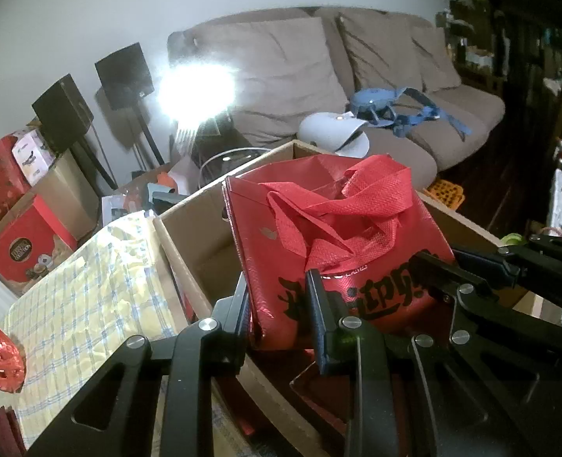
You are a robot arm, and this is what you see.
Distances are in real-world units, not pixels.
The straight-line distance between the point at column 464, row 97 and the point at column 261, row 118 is 129.0 cm.
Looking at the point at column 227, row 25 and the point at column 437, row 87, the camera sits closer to the point at column 227, row 25.
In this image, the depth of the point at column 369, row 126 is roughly 78.2 cm.
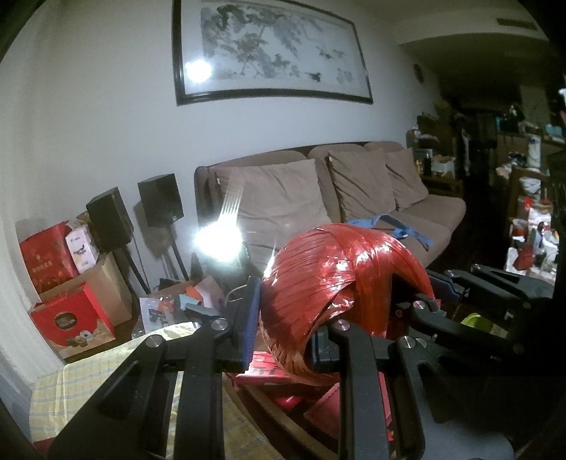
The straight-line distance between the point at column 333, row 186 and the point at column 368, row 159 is 36.9 cm.
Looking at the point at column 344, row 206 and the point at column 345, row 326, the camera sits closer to the point at column 345, row 326.
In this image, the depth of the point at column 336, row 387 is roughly 22.2 cm.
